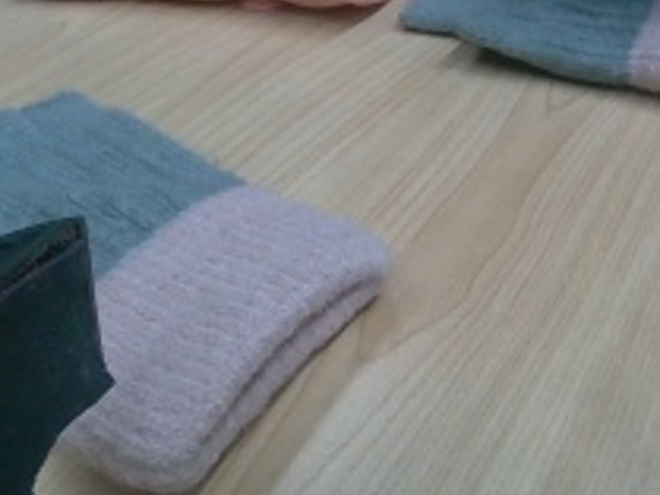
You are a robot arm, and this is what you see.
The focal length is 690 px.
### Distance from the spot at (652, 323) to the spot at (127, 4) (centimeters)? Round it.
28 cm

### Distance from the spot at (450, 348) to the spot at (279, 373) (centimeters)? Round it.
4 cm

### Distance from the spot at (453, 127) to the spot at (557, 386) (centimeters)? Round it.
11 cm

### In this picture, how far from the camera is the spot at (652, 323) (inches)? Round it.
7 in

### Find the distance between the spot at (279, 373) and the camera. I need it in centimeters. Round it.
15 cm

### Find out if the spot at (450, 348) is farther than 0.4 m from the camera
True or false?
False

